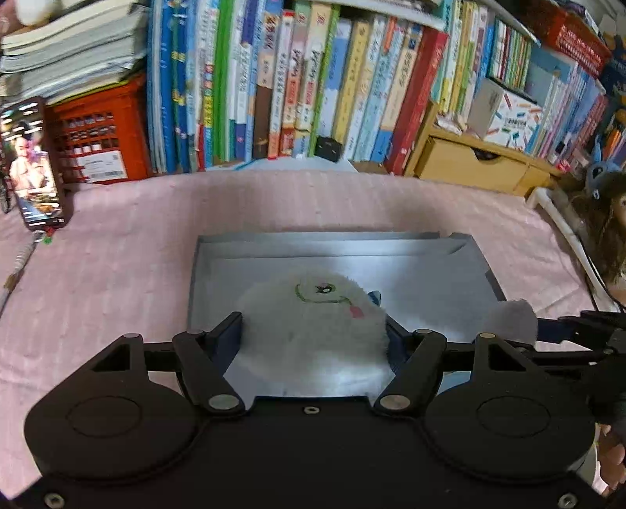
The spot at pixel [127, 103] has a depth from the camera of 24.1 centimeters.
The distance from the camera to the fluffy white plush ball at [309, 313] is 12.7 centimeters.
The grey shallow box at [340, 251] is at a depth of 28.7 centimeters.
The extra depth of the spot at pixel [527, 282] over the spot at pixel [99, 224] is 5.3 centimeters.
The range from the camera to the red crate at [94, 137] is 25.9 centimeters.
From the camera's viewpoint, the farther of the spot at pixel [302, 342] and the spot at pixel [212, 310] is the spot at pixel [212, 310].
